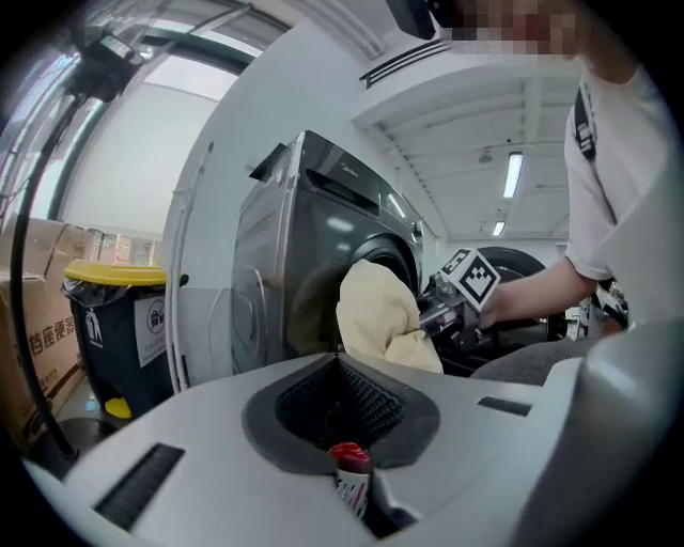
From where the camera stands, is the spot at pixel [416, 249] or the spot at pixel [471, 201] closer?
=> spot at pixel [416, 249]
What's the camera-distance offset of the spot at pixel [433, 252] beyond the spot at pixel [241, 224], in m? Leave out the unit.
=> 3.62
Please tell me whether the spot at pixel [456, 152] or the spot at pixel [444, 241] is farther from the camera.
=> spot at pixel [444, 241]
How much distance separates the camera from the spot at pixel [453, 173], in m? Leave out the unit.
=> 2.04
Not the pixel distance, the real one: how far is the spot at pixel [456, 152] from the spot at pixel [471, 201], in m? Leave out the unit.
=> 1.48
